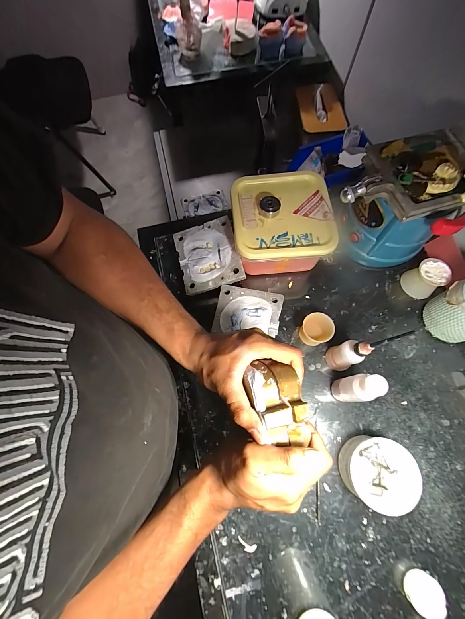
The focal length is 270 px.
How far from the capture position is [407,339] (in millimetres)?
494

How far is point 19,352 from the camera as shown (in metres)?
0.157

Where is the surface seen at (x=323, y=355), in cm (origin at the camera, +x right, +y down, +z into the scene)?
(16.5, 8.3, 48.5)

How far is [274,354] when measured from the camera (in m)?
0.286

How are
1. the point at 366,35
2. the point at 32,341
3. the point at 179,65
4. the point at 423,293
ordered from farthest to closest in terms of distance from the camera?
the point at 179,65, the point at 366,35, the point at 423,293, the point at 32,341

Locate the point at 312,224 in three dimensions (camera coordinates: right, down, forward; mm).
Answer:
(140, -150, 468)

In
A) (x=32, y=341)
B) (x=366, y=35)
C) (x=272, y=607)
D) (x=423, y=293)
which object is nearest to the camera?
(x=32, y=341)

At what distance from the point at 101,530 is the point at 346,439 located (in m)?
0.380

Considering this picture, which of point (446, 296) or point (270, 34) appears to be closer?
point (446, 296)

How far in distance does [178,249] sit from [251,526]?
1.561 feet

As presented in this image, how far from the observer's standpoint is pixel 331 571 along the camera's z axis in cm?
38.6

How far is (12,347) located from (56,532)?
4.91 inches

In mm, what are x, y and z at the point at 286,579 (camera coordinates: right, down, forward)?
(78, 386, 381)

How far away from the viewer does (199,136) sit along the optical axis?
92.3 cm

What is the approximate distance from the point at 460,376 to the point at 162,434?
1.682 feet

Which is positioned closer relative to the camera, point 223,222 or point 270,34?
point 223,222

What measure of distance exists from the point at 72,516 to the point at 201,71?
1026 mm

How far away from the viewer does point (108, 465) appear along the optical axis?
7.92 inches

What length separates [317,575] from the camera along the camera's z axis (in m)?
0.385

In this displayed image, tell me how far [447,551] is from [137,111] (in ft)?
8.040

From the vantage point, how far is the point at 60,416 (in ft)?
0.571

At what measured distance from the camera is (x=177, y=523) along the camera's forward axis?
24.7 centimetres
